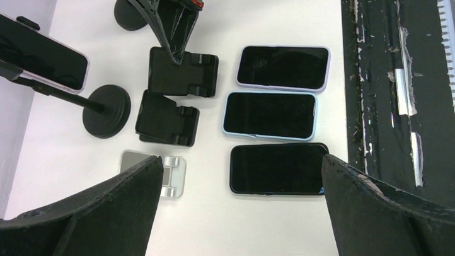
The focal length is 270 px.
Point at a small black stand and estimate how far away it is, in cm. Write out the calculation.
Pixel: (167, 122)
Endpoints: (162, 143), (173, 100)
Span in pixels = √((173 − 162)² + (143 − 100)²) = 44 px
True span ≈ 7.3 cm
Distance = focal length × true span / span in pixels = 270 × 7.3 / 44 = 44.8 cm
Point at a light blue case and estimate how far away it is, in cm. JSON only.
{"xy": [261, 92], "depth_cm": 44.6}
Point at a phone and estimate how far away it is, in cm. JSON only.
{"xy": [7, 41], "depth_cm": 35.7}
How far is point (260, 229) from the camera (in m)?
0.403
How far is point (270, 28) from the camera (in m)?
0.480
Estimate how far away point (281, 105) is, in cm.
42.8
